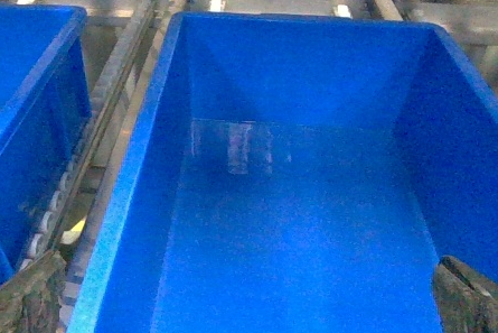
Q: What's the straight-line gap from fingertip to the blue bin @ (12,116) (mm)?
A: 391 millimeters.
